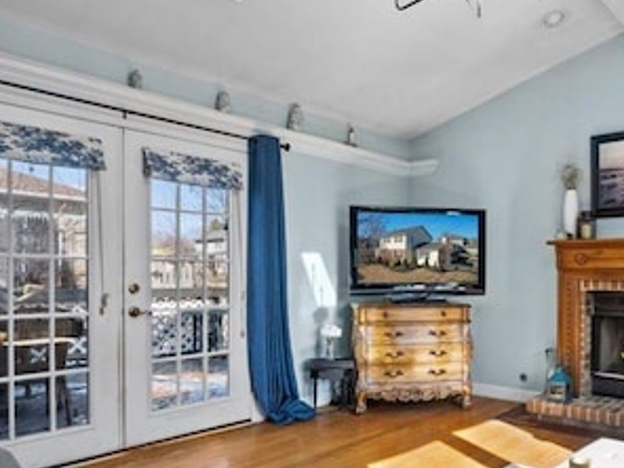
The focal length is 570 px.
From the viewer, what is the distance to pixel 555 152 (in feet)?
14.6

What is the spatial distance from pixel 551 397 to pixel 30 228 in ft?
11.6

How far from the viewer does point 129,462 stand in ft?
11.7

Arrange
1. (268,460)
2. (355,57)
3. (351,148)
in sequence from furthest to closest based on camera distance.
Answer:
(351,148)
(355,57)
(268,460)

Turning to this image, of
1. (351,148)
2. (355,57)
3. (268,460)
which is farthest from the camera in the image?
(351,148)

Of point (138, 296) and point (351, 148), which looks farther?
point (351, 148)

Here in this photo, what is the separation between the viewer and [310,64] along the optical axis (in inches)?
165

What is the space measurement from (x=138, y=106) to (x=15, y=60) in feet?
2.13

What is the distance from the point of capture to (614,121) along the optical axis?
161 inches

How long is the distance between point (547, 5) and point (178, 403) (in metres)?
3.66

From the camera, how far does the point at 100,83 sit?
12.1 feet

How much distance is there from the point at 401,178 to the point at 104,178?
8.95 ft

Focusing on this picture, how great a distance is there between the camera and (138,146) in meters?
3.94

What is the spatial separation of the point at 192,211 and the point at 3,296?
1189 mm

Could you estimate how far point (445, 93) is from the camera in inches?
190

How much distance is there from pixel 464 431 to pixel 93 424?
2304 millimetres

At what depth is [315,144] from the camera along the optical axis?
4.76 meters

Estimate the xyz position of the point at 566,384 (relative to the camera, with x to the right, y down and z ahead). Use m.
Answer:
(1.94, 1.15, 3.93)

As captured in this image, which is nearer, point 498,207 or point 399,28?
point 399,28

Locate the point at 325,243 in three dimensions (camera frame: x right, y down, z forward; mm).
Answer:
(162, 94, 4899)

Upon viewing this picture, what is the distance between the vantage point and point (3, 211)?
352 cm

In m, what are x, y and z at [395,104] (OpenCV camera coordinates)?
(0.75, -1.09, 4.89)
